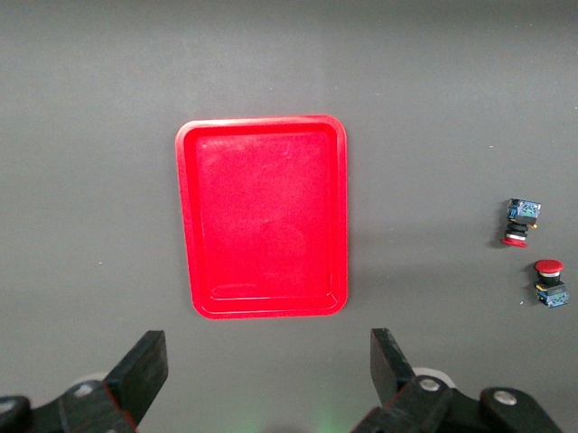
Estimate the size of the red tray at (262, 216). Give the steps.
True size ≈ 33.4 cm
Edges: (259, 119), (269, 318)
Size in the image = sqrt((269 - 259)^2 + (318 - 119)^2) = 199 px
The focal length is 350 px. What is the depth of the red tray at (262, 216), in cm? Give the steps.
Distance = focal length * true size / size in the image = 350 * 33.4 / 199 = 58.7 cm
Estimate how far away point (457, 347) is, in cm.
64.8
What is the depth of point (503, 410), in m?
0.09
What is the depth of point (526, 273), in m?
0.62
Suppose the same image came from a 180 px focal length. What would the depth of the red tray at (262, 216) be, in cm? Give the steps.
Distance = focal length * true size / size in the image = 180 * 33.4 / 199 = 30.2 cm
